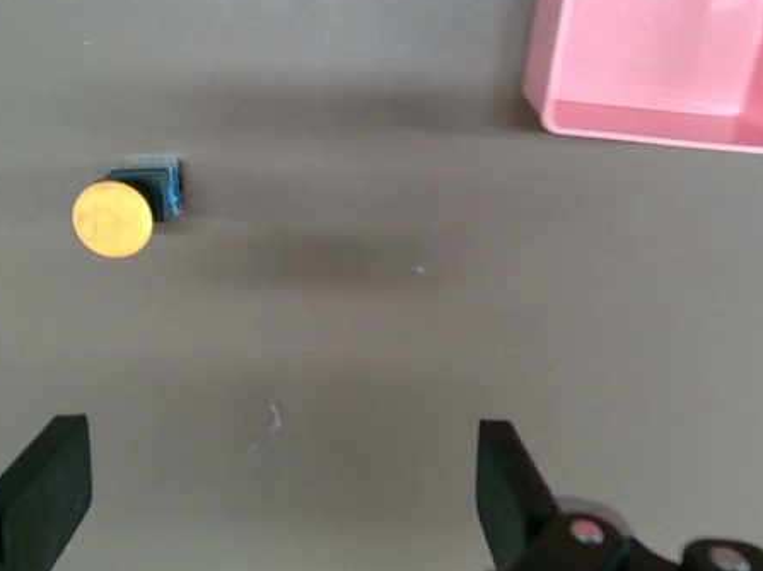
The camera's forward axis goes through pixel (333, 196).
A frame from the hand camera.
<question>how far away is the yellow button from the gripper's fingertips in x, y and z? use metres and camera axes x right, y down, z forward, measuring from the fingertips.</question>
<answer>-0.097, -0.052, 0.155</answer>
